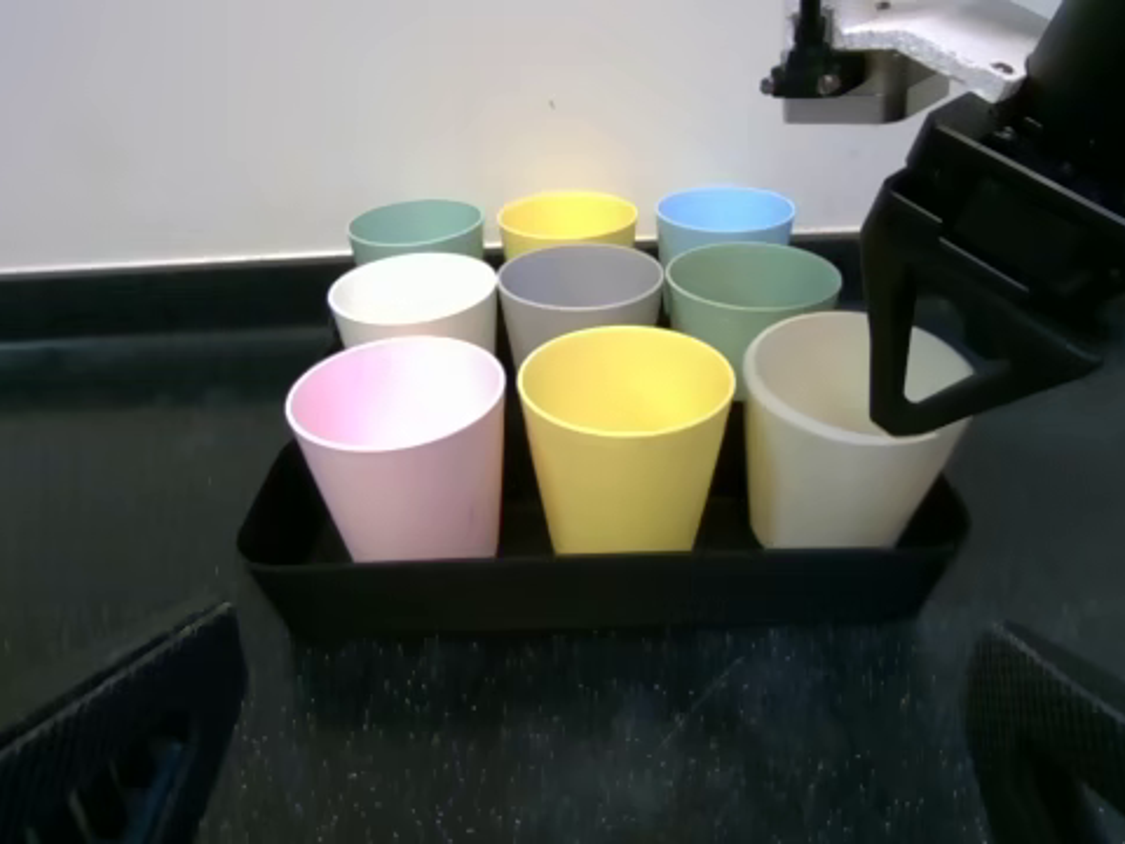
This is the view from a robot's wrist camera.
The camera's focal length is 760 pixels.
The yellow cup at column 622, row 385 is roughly six centimetres across.
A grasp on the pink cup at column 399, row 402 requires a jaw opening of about seven centimetres.
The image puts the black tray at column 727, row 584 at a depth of twenty-seven centimetres.
